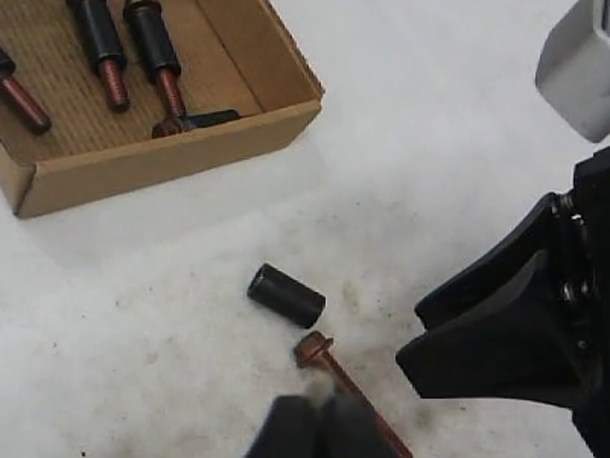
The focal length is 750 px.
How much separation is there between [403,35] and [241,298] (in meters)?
0.242

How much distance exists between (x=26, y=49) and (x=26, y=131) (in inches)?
1.92

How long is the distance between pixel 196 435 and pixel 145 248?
0.286 ft

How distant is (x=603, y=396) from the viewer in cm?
21.1

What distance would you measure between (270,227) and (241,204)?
1.8cm

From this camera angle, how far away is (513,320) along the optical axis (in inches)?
9.82

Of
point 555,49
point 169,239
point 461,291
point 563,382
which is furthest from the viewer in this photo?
point 169,239

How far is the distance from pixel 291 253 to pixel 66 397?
5.14 inches

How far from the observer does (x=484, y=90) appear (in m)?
0.513

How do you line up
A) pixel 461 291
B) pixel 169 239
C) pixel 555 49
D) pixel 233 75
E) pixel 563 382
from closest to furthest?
1. pixel 555 49
2. pixel 563 382
3. pixel 461 291
4. pixel 169 239
5. pixel 233 75

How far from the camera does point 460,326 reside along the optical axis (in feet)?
0.864

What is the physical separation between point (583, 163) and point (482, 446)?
0.166m

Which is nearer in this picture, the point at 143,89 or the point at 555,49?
the point at 555,49

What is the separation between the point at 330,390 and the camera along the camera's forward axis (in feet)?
1.134

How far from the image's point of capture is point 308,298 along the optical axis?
34.6cm

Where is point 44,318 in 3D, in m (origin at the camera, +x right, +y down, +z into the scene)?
(-0.105, 0.036, 0.303)

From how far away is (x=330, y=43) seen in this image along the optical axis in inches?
18.34

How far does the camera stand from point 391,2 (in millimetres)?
515

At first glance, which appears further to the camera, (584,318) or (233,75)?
(233,75)

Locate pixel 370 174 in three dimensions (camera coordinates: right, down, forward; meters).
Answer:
(0.037, -0.031, 0.426)

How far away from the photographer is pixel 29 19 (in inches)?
14.68

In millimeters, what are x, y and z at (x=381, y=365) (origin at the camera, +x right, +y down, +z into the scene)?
(37, 67, 365)
